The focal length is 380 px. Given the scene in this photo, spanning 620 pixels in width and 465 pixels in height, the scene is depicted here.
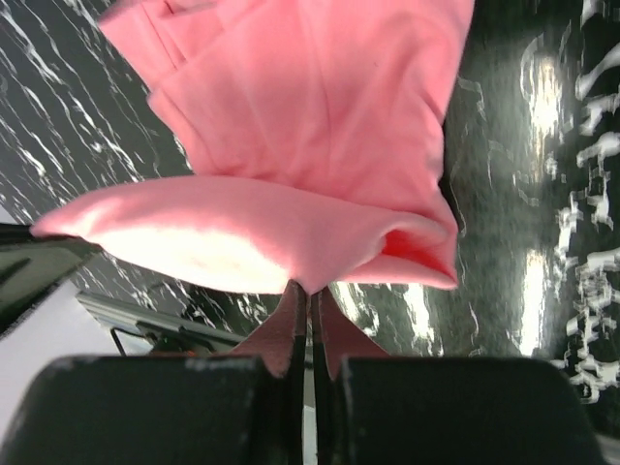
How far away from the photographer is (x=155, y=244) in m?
0.196

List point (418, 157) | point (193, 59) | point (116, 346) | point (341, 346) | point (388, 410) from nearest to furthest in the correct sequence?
1. point (388, 410)
2. point (341, 346)
3. point (418, 157)
4. point (193, 59)
5. point (116, 346)

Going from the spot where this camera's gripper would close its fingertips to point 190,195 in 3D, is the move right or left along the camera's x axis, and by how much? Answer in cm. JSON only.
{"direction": "left", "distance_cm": 6.1}

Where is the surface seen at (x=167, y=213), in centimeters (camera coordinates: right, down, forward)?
(-7.4, -1.2, 19.0)

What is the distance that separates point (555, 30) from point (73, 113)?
411mm

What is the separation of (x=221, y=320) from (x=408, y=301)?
0.311 metres

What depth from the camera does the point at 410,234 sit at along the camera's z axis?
0.222 m

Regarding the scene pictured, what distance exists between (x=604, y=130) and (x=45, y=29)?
41.2 cm

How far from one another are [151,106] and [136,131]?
55 millimetres

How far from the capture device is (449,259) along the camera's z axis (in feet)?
0.804

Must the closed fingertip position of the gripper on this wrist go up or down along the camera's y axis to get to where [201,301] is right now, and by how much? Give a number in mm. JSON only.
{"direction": "down", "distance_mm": 73}

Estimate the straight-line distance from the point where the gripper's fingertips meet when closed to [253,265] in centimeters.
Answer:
3.2

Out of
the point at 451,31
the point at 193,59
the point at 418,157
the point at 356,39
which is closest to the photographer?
the point at 451,31

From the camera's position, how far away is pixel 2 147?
505mm

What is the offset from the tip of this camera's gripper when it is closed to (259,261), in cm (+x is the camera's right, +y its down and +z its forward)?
(-2.2, -0.9, 1.5)

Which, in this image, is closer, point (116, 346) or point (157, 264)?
point (157, 264)

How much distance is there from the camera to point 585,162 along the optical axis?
198 mm

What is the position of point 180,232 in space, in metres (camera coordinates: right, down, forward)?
(-0.065, -0.002, 0.184)

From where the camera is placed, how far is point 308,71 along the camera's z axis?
224mm

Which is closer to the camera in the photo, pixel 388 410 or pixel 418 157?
pixel 388 410

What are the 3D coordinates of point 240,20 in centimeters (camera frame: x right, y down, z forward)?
(-4.3, -12.8, 22.3)

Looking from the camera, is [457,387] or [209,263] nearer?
[457,387]

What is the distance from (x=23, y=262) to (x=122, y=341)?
0.744m

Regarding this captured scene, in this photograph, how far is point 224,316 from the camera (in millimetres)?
538

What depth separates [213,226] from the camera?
0.175 metres

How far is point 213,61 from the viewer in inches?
9.82

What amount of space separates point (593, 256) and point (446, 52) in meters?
0.155
